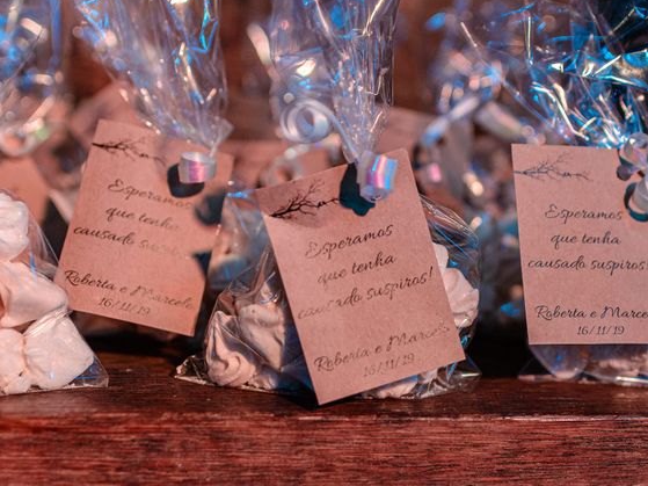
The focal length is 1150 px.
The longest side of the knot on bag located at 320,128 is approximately 4 cm.
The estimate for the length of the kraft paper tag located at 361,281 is 7 cm.
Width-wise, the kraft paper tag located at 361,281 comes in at 5 cm.
